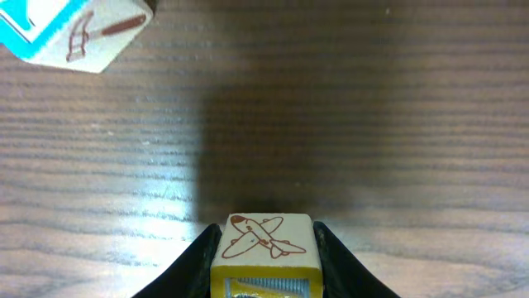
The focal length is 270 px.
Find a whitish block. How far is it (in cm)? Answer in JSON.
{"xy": [267, 265], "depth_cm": 7.3}
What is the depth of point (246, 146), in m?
0.10
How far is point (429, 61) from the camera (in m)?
0.10
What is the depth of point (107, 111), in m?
0.10
